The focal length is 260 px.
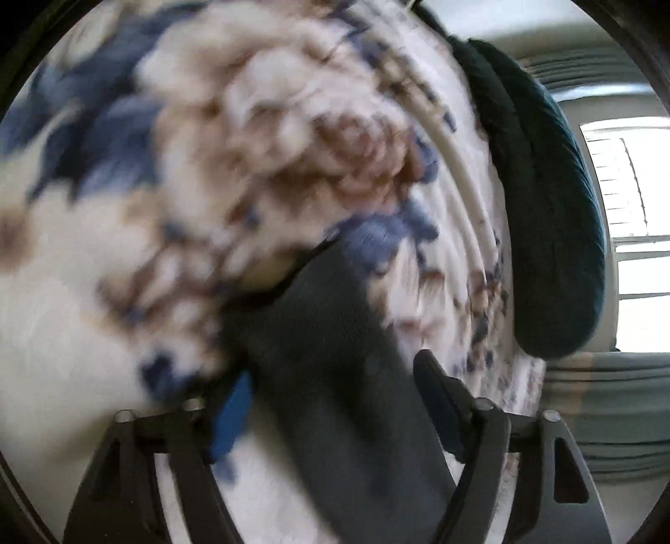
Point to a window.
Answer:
(632, 235)

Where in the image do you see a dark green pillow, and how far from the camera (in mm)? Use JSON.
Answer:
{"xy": [552, 217], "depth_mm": 339}

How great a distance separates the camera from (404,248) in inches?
5.78

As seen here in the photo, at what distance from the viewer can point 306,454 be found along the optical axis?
0.109 metres

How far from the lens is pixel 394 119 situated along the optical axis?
13.9 centimetres

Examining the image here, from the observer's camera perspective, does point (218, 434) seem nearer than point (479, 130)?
Yes

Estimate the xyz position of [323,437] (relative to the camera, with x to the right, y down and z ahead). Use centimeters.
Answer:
(-0.7, 7.9, 11.3)

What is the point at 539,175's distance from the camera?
1.127 ft

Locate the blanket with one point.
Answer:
(125,293)

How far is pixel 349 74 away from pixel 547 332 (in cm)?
48.2

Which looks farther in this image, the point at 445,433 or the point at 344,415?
the point at 344,415

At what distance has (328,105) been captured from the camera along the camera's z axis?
0.100 m

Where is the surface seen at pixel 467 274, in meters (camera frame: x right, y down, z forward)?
(0.115, -0.006, 0.206)

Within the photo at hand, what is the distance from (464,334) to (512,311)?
0.780ft

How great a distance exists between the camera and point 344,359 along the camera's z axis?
0.122 m

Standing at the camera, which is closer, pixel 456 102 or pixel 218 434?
pixel 218 434

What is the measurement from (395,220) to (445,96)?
21.3 centimetres

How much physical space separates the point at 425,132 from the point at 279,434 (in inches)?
8.91

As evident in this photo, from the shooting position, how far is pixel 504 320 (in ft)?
1.044

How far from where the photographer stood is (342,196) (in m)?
0.109
